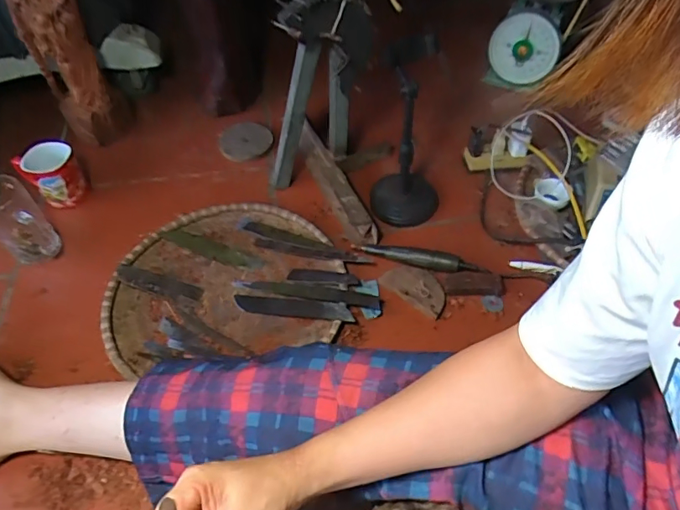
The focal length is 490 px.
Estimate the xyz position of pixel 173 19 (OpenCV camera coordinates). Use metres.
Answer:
(-0.314, -0.442, 0.922)

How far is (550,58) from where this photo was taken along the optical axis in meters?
0.931

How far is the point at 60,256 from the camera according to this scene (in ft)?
2.592

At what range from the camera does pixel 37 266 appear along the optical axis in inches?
30.59

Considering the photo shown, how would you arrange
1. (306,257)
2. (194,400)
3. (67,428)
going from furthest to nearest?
(306,257)
(67,428)
(194,400)

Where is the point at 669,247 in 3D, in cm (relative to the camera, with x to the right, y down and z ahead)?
(16.8, -0.4, 25.1)

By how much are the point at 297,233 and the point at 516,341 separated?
45.9cm

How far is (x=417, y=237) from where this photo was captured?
0.794 m

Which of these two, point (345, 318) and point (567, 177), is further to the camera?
point (567, 177)

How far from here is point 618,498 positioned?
37.0 centimetres

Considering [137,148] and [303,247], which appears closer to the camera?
[303,247]

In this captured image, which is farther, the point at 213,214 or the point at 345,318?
the point at 213,214

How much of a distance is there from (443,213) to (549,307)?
0.475 m

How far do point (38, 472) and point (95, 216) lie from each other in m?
0.436

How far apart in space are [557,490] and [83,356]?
0.597m

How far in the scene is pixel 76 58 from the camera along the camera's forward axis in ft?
2.735

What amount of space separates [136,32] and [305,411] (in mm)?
864

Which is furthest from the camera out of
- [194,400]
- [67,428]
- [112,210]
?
[112,210]

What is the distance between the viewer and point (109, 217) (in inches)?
34.17

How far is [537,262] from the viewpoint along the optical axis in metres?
0.726

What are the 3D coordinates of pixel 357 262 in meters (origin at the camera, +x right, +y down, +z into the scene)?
(0.027, 0.011, 0.743)

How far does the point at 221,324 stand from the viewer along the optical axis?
2.289ft

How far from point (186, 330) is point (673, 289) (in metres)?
0.594
